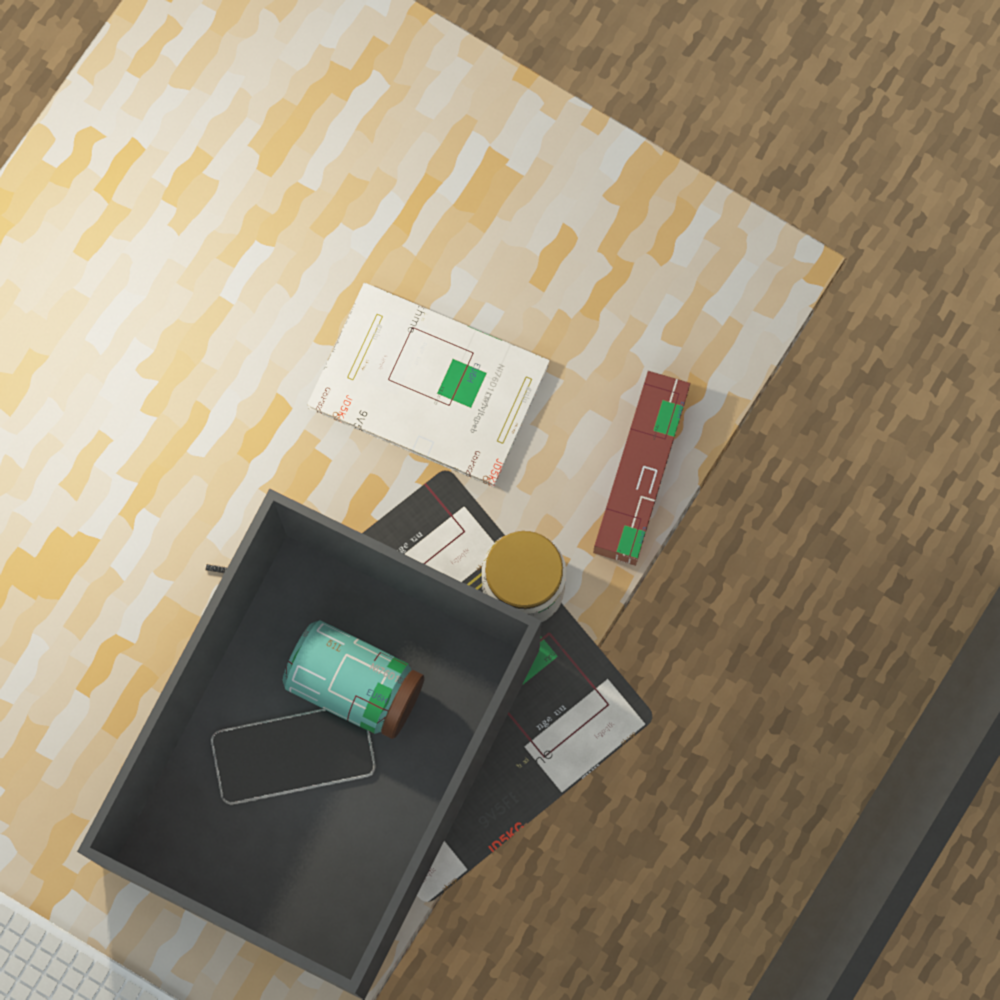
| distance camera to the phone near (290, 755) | 2.77 m |
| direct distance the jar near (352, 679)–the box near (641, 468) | 0.38 m |
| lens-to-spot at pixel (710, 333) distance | 2.88 m |
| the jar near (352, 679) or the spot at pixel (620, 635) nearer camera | The jar near (352, 679) |
